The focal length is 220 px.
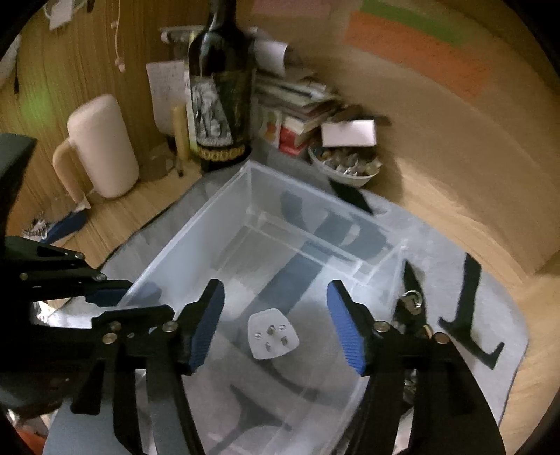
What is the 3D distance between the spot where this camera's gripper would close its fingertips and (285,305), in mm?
72

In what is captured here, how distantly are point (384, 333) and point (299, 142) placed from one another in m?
0.264

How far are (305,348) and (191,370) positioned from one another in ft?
0.449

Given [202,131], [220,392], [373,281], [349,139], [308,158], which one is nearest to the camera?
[220,392]

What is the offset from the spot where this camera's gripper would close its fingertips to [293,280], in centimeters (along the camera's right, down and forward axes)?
(1.7, 1.1, 8.0)

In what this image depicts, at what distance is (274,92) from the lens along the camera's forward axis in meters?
0.216

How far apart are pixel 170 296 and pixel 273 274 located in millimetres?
100

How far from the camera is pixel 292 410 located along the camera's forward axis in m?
0.135

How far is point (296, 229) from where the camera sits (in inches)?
8.80

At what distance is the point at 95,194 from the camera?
0.878 feet

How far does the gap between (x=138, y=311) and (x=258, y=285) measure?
11.8 centimetres

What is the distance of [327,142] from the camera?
0.872 ft

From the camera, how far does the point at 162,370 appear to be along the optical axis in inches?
2.02

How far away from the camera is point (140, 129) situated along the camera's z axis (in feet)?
0.971

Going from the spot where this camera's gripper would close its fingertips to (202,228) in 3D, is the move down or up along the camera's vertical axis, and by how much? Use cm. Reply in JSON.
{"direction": "up", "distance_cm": 3.9}

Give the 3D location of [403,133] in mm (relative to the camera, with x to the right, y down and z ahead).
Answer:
(192, -147, 257)

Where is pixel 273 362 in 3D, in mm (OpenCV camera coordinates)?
(-1, 112, 162)

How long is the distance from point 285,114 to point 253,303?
224 mm

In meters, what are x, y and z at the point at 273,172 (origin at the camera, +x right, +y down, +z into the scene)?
(-0.002, -0.053, 0.187)

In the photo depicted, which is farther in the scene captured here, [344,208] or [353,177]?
[353,177]

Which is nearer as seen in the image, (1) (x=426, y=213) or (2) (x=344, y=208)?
(2) (x=344, y=208)

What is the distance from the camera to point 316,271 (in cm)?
21.8

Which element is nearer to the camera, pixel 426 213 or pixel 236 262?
pixel 236 262

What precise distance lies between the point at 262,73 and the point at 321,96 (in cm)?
8.5

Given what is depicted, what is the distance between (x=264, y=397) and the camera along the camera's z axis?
14.2 cm

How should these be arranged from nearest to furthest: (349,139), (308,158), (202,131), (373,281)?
(373,281)
(202,131)
(349,139)
(308,158)

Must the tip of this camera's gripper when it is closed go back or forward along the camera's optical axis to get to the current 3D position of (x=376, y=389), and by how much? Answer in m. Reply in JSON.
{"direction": "back", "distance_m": 0.087}
